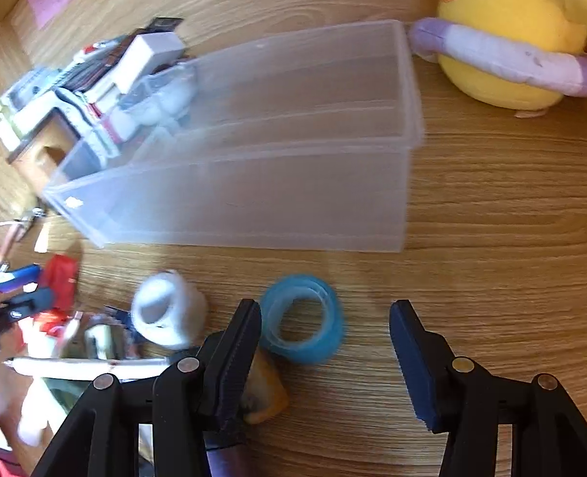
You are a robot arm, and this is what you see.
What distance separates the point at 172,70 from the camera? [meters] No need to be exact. Around 0.24 m
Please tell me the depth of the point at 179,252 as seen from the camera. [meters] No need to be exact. Around 0.20 m
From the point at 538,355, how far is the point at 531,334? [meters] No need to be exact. Around 0.01 m
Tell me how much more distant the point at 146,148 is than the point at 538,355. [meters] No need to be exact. Around 0.18 m
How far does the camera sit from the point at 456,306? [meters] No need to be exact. Around 0.12 m
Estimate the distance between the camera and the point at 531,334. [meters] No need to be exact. Around 0.10 m
